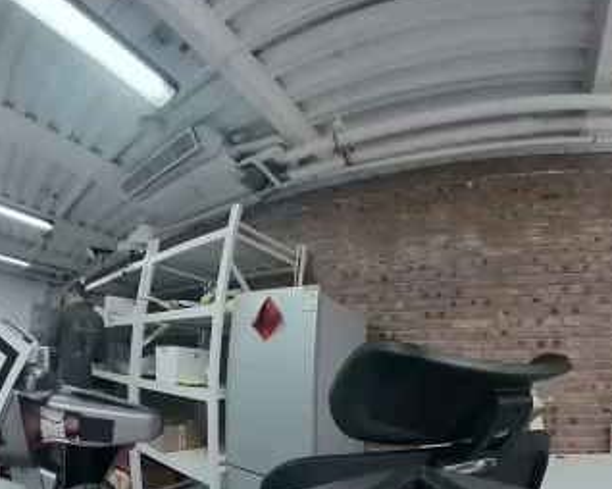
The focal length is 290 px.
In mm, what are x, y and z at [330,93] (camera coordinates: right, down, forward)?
(114, -1071, 2123)

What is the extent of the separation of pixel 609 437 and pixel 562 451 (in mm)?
263

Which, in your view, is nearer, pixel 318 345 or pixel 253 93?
pixel 318 345

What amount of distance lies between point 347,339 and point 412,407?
1192mm

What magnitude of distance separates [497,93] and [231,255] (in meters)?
1.920

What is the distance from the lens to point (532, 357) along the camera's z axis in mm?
1085

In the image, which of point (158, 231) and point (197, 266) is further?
point (158, 231)

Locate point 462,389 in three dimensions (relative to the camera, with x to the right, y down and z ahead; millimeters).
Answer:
(168, 159, 263)

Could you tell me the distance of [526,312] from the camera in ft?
3.924

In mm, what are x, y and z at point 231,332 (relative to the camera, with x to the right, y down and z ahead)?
(-388, 420, 1504)

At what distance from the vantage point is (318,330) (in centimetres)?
123.3

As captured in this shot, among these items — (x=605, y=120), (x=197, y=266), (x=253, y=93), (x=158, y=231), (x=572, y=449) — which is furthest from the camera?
(x=158, y=231)

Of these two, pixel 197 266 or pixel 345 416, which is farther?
pixel 197 266

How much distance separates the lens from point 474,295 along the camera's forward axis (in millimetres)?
1408

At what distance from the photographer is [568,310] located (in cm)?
106.0

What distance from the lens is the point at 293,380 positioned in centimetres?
119.2

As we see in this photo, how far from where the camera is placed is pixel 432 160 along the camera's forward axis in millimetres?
1923

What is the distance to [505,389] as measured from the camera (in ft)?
0.780

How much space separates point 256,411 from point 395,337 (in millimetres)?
863

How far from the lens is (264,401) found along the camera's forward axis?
1245 mm

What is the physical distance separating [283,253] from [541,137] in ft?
5.977

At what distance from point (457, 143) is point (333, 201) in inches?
38.89

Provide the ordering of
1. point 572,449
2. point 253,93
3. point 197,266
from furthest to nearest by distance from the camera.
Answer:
point 197,266 → point 253,93 → point 572,449
